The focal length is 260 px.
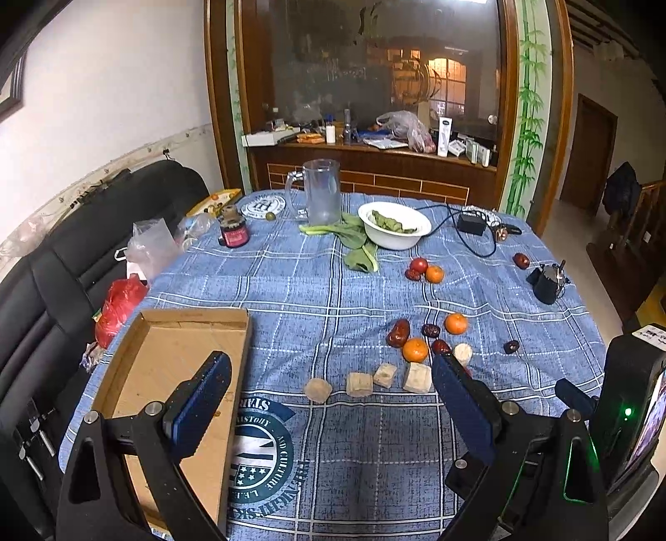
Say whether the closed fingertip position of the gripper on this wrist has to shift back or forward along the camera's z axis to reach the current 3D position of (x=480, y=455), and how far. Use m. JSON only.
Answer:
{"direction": "back", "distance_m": 0.073}

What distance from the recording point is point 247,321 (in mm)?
325

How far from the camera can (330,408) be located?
0.266 metres

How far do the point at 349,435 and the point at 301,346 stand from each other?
0.136 metres

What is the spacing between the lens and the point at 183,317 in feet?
1.123

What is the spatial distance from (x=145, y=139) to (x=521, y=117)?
6.175 feet

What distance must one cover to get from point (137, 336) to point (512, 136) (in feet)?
4.066

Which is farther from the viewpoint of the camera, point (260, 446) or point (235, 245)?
point (235, 245)

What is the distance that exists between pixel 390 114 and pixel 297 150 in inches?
17.79

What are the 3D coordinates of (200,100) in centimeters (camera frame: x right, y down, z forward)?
(-87.8, -119.8, 122.1)

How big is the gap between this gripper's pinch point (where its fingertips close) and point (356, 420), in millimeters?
174

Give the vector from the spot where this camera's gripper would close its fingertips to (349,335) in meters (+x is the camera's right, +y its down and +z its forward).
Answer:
(0.023, 0.037, 0.197)

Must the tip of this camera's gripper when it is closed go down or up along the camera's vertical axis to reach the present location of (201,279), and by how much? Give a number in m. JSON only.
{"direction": "up", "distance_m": 0.036}

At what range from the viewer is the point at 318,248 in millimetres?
515

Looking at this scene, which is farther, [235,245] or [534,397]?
[235,245]

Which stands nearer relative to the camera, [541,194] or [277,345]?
[277,345]

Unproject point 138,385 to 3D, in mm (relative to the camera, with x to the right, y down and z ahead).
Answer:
(-274, 149, 264)

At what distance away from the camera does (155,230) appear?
0.742m

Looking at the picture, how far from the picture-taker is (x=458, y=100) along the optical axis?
78.9 centimetres

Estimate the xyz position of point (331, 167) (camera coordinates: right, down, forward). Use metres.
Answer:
(-0.002, -0.230, 0.486)

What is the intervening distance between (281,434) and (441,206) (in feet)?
2.191

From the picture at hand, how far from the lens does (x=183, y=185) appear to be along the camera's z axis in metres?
1.127

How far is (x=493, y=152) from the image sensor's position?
770 mm

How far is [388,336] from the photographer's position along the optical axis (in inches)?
12.81

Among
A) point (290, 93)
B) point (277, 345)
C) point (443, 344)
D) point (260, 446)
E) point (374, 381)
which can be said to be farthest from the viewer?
point (290, 93)

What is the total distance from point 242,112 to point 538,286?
143.1 cm

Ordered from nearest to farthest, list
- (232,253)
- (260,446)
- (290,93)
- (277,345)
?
(260,446) → (277,345) → (232,253) → (290,93)
